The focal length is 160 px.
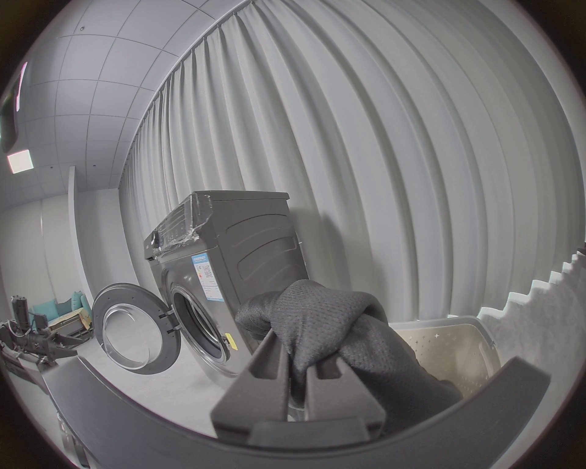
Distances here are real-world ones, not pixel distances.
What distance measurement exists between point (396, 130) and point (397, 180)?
8.88 inches

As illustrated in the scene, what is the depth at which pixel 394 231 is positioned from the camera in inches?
24.35

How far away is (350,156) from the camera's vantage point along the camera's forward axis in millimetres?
696

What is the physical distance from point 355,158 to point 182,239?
29.56 inches

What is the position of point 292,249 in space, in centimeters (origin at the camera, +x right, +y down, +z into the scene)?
(-0.3, 5.8, 59.9)

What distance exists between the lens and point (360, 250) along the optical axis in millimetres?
728

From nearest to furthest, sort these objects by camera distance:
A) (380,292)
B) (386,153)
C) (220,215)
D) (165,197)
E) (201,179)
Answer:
1. (220,215)
2. (386,153)
3. (380,292)
4. (201,179)
5. (165,197)

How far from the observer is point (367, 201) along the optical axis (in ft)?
2.30

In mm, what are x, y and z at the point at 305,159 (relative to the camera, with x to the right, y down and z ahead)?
(64, -386, 774)

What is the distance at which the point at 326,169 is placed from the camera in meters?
0.68

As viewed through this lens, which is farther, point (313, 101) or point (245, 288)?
point (313, 101)

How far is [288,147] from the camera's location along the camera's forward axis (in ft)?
2.53

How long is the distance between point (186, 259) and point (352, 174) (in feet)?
2.47

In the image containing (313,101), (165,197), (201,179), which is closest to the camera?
(313,101)

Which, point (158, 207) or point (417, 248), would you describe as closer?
point (417, 248)

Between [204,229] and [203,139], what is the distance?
3.694ft

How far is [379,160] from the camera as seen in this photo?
58.0 centimetres

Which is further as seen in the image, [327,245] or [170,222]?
[327,245]

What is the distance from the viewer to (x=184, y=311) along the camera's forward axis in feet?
1.87

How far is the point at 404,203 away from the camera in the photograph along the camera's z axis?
59.6 centimetres

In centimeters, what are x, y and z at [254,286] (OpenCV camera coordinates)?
(-10.0, 13.4, 38.8)

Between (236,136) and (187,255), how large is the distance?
0.82 meters

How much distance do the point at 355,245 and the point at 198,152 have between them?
125.7 centimetres
